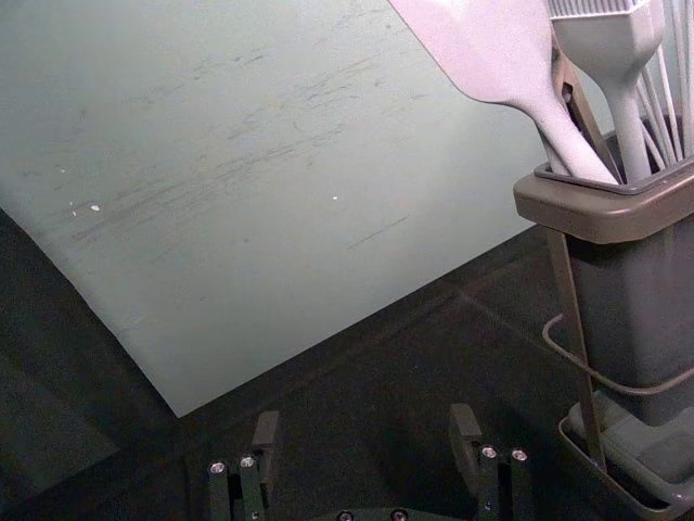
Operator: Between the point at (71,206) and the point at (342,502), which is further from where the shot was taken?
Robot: The point at (71,206)
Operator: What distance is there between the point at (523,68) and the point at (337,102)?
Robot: 54.1 cm
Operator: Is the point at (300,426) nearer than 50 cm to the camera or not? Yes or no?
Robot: Yes
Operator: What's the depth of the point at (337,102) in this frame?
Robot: 66.5 cm
